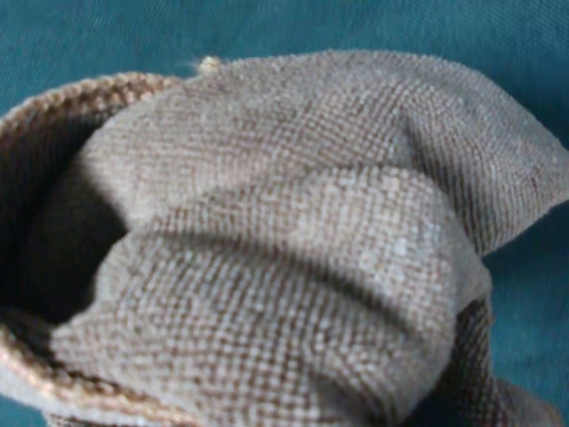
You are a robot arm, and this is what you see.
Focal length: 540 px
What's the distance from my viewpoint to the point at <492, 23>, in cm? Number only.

24.4

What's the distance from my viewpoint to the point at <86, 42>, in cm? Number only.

26.0

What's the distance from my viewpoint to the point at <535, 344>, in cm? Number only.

28.6

